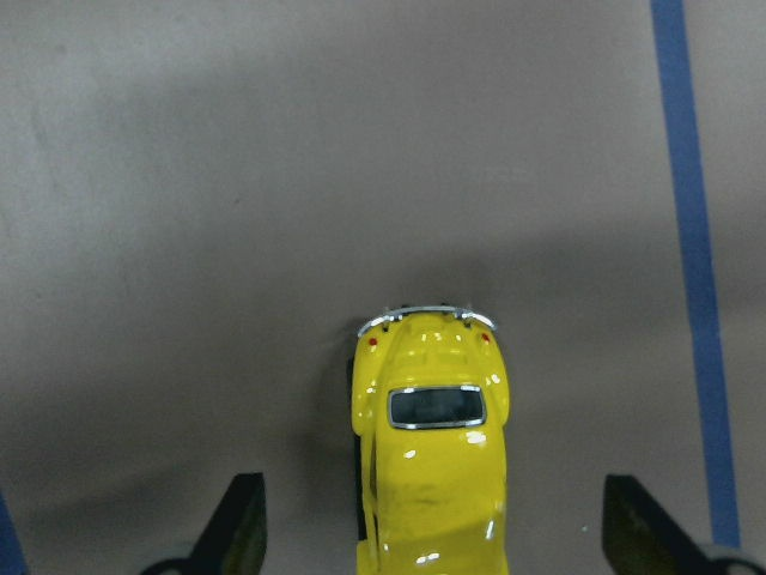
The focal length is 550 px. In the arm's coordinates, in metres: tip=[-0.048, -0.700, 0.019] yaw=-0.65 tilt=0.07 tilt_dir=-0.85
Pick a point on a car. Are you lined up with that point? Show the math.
Car: at (429, 377)
Where the gripper would land: (429, 488)
Gap right in the image ≈ 0.001 m
Gap up in the image ≈ 0.033 m
Image right, in the arm's axes = (cos(yaw), sin(yaw)) = (cos(-0.65), sin(-0.65)) = (0.796, -0.605)
Image up, in the arm's axes = (-sin(yaw), cos(yaw)) = (0.605, 0.796)
Move = gap right * image right + gap up * image up = 0.001 * (0.796, -0.605) + 0.033 * (0.605, 0.796) = (0.021, 0.026) m
Goal = tip + move = (-0.048, -0.700) + (0.021, 0.026) = (-0.027, -0.674) m
Distance to move = sqrt(0.021^2 + 0.026^2) = 0.033 m
Lined up (within 0.02 m)? 0.033 >= 0.02, so no
